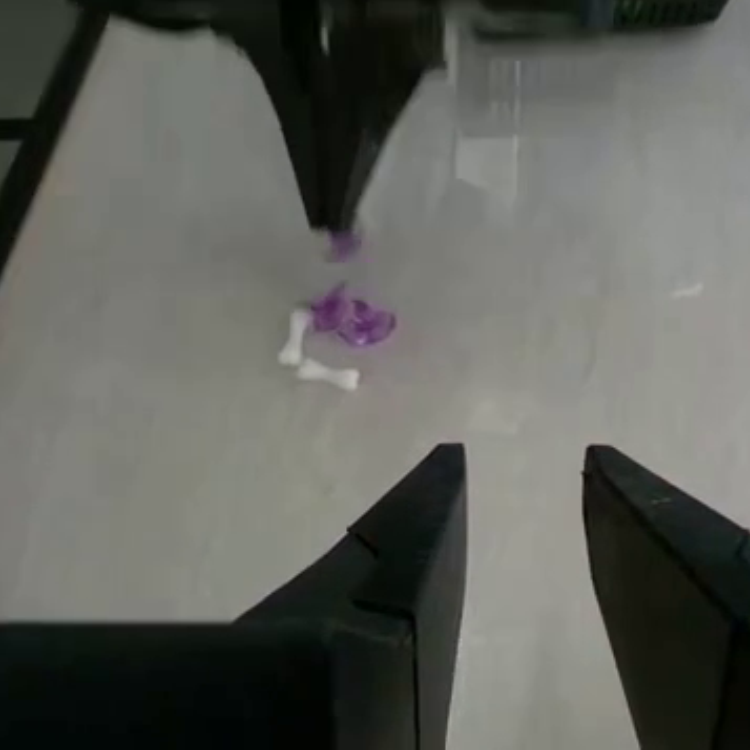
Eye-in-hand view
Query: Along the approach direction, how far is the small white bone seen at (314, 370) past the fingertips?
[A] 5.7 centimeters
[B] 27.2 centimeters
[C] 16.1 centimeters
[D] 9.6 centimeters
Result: [C] 16.1 centimeters
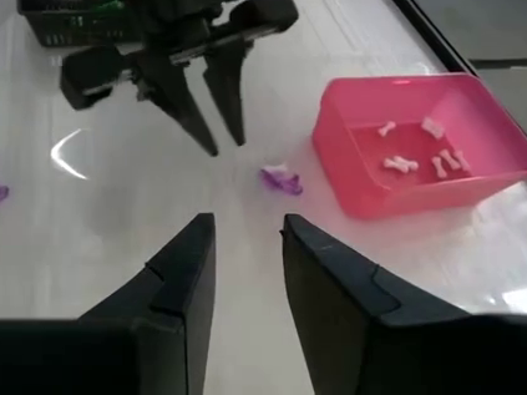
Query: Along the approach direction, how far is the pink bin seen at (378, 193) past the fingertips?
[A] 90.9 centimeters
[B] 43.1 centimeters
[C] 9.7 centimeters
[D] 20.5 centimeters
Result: [D] 20.5 centimeters
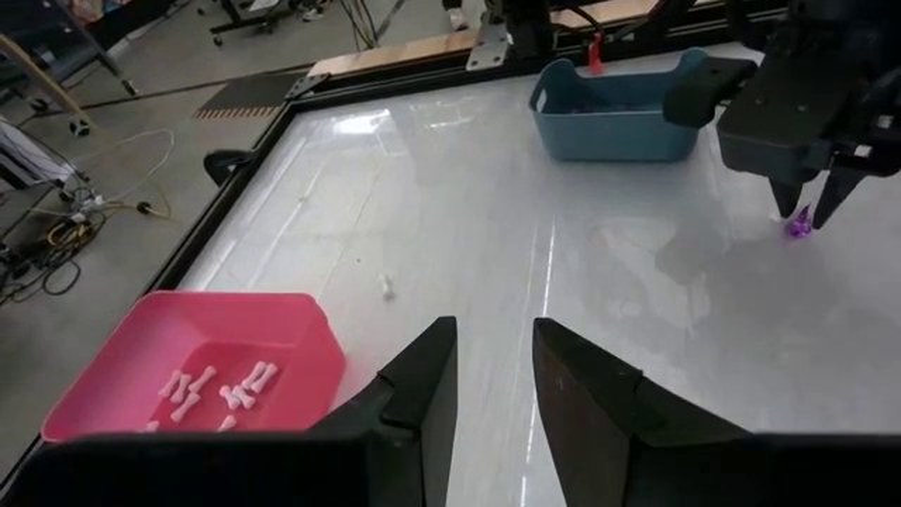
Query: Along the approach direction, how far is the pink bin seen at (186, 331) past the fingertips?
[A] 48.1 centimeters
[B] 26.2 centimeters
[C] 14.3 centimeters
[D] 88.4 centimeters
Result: [B] 26.2 centimeters
